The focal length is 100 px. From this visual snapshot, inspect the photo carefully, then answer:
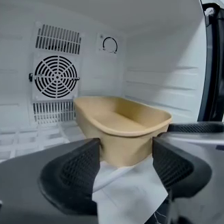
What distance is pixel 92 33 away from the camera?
0.191 m

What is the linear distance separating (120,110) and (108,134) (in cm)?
9.7

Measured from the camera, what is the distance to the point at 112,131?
86mm

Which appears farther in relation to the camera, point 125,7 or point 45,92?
point 45,92

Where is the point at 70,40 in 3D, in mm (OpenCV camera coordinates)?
(-91, -141, 173)

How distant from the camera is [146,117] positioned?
0.493ft

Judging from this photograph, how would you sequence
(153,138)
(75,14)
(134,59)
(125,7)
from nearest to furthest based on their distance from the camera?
1. (153,138)
2. (125,7)
3. (75,14)
4. (134,59)

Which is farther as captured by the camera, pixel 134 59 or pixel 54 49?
pixel 134 59

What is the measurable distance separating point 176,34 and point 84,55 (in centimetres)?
20.4

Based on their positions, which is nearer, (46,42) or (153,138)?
(153,138)

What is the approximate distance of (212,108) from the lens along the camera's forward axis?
141 mm

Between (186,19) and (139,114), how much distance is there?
0.662 feet

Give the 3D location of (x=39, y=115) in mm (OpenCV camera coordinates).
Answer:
(-146, 11, 192)

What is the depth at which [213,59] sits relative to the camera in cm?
12.1

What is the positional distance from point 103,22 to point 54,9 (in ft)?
0.361

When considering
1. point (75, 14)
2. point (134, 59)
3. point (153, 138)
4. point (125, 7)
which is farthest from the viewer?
point (134, 59)

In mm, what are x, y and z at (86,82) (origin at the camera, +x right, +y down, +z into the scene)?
(-59, -68, 231)

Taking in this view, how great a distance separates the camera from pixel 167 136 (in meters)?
0.098

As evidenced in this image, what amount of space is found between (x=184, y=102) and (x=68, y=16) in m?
0.292

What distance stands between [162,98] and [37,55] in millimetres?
262

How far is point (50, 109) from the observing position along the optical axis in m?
0.203

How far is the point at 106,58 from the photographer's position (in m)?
0.237

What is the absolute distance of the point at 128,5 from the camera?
0.379 feet
